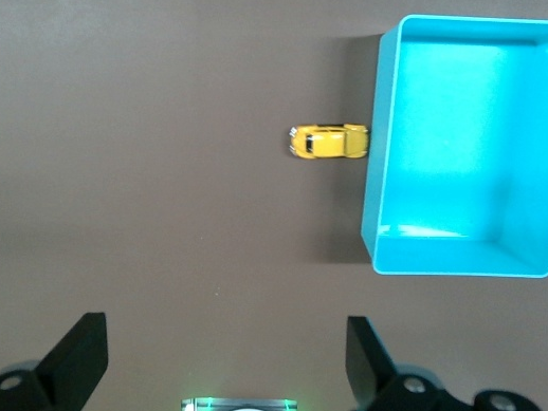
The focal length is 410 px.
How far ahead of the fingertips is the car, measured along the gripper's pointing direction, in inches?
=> 16.2
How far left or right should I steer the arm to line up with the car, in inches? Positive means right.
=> 3.6
